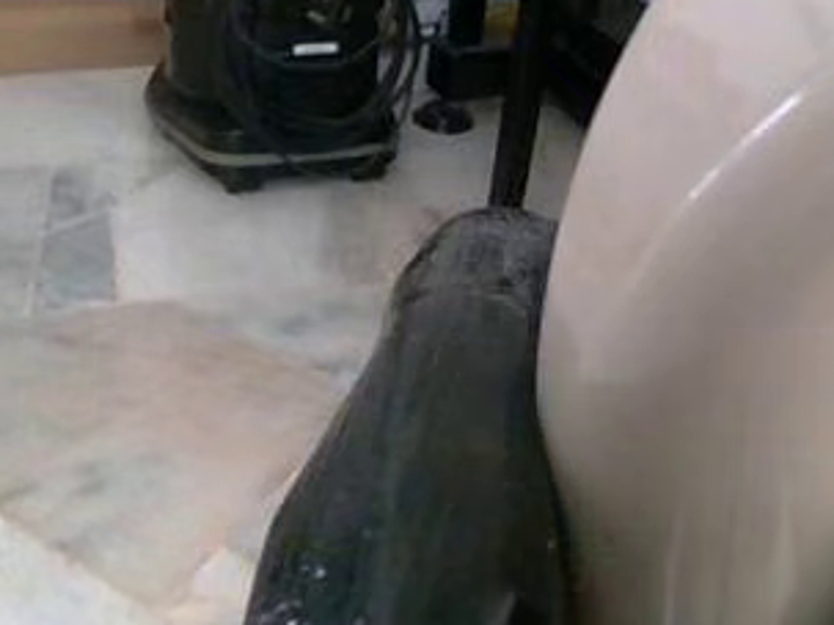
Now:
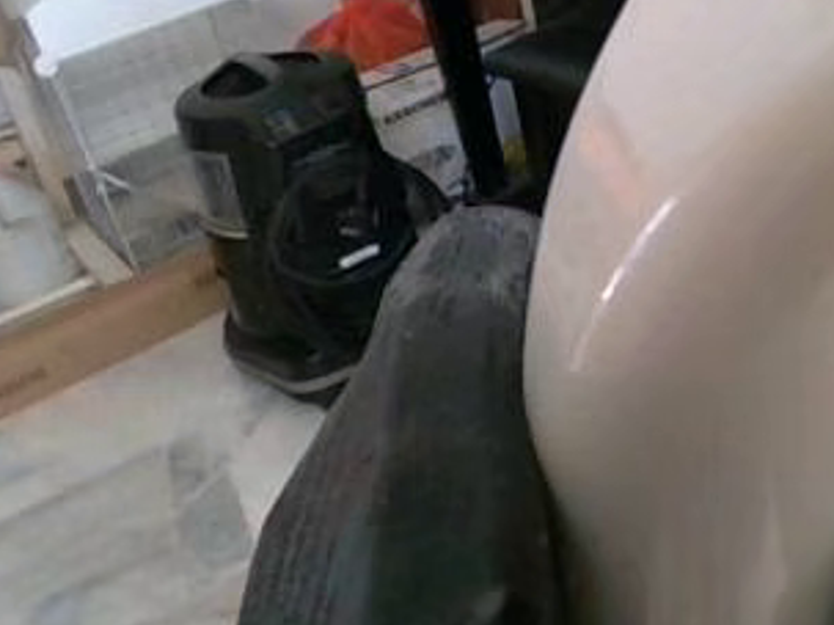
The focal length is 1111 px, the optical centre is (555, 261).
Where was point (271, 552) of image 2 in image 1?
on the gripper
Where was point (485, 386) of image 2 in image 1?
on the gripper
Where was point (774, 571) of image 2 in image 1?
on the gripper
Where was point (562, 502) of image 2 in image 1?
on the gripper
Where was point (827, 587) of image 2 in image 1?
on the gripper
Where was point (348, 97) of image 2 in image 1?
out of view
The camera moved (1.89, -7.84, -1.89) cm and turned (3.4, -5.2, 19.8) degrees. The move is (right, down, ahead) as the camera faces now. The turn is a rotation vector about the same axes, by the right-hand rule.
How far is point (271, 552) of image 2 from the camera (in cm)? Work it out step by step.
In image 1: it moves with the camera, so can't triangulate
Depth ~ 6.5 cm
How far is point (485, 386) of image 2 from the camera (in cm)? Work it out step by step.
In image 1: it moves with the camera, so can't triangulate
Depth ~ 6.7 cm
